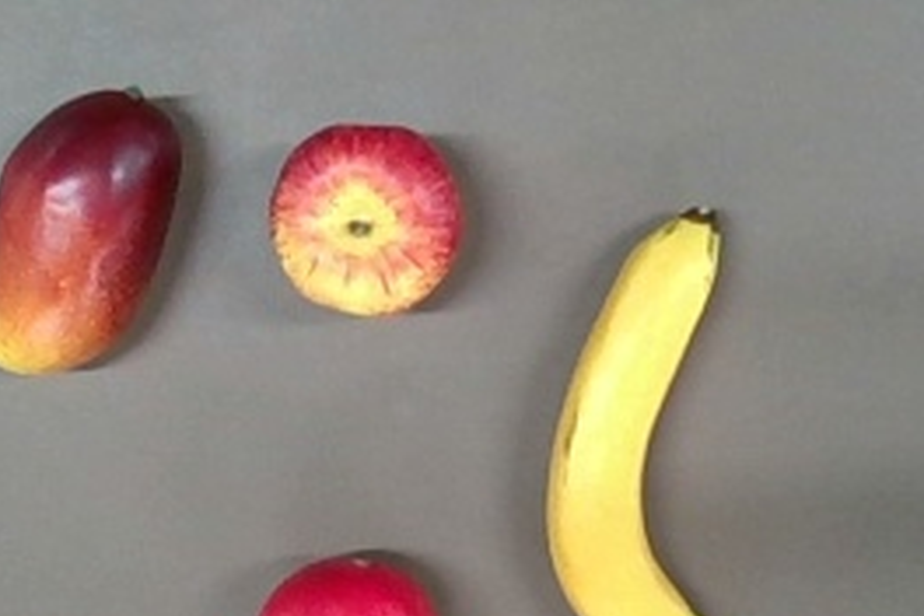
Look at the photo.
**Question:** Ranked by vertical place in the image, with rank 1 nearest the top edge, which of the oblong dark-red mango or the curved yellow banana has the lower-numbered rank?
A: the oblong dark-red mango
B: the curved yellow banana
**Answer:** A

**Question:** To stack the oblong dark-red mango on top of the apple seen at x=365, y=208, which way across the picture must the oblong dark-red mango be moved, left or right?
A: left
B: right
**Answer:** B

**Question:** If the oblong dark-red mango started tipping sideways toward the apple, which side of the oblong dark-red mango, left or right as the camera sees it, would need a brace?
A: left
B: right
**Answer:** B

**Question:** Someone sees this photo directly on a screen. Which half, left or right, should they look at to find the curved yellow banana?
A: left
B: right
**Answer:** B

